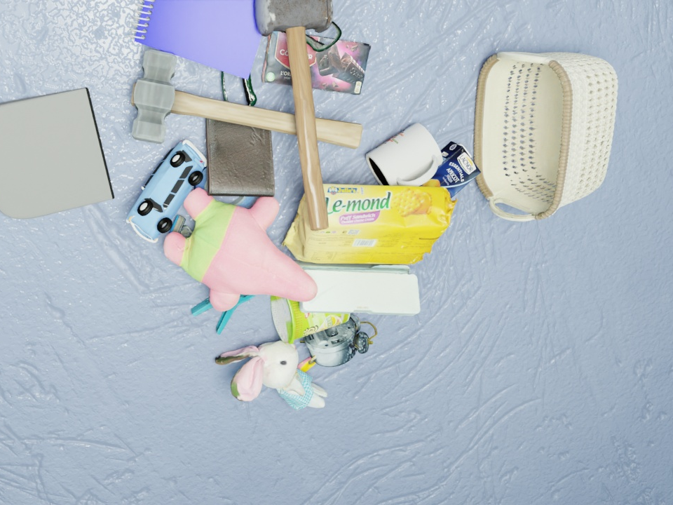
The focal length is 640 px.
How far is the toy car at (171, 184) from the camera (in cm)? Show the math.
Edge pixels: (198, 149), (139, 236)
Actual size parallel to the image plane ≈ 14.9 cm
Apparent size = √((198 - 139)² + (236 - 149)²) = 105 px
Distance from the camera = focal length · actual size / apparent size = 640 · 14.9 / 105 = 90.8 cm
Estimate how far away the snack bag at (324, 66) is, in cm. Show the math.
Edge pixels: (264, 56), (365, 70)
Actual size parallel to the image plane ≈ 14.7 cm
Apparent size = √((365 - 264)² + (70 - 56)²) = 102 px
Distance from the camera = focal length · actual size / apparent size = 640 · 14.7 / 102 = 92.2 cm
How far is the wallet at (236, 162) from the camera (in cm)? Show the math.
Edge pixels: (238, 124), (238, 195)
Actual size parallel to the image plane ≈ 10.3 cm
Apparent size = 195 - 124 = 71 px
Distance from the camera = focal length · actual size / apparent size = 640 · 10.3 / 71 = 92.8 cm
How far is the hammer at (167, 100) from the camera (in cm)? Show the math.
Edge pixels: (143, 69), (360, 142)
Actual size parallel to the image plane ≈ 31.9 cm
Apparent size = √((360 - 143)² + (142 - 69)²) = 229 px
Distance from the camera = focal length · actual size / apparent size = 640 · 31.9 / 229 = 89.2 cm
